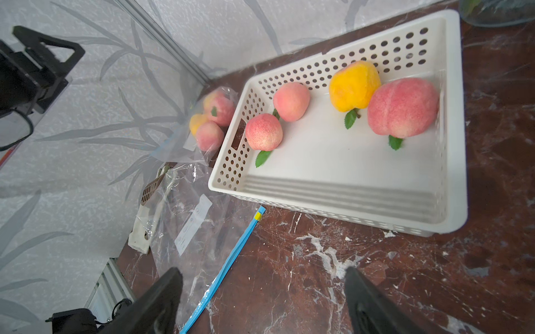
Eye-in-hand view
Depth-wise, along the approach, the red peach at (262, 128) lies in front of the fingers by 28.9 centimetres.
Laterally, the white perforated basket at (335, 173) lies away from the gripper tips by 12.0 centimetres right.
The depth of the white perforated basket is 31.1 centimetres.
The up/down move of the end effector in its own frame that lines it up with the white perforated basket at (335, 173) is 5.8 centimetres down.
